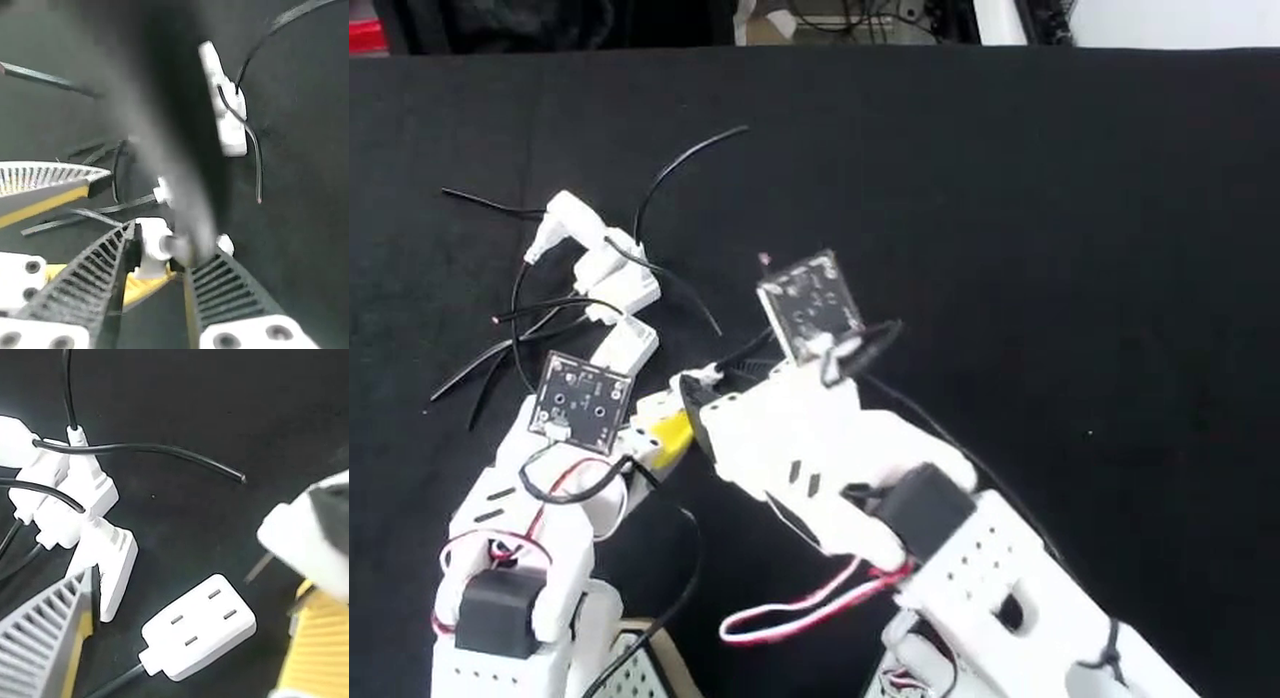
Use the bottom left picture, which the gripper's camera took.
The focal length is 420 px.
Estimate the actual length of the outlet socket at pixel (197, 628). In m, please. 0.058 m
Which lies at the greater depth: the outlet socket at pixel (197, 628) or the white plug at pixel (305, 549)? The outlet socket
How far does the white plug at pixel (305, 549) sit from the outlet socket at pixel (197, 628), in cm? 10.9 cm
